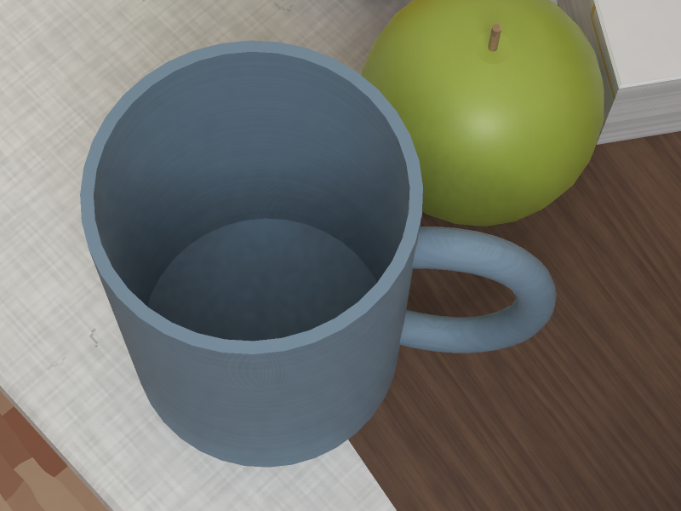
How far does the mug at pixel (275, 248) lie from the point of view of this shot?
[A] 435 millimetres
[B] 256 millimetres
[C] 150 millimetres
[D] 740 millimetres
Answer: [A]
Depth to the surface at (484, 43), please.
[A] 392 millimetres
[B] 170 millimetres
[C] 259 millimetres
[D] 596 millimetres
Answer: [A]
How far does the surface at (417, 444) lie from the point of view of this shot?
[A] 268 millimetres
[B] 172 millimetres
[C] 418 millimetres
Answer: [C]
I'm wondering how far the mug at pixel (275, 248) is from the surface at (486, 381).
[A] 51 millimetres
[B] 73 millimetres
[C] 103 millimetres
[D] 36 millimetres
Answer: [B]
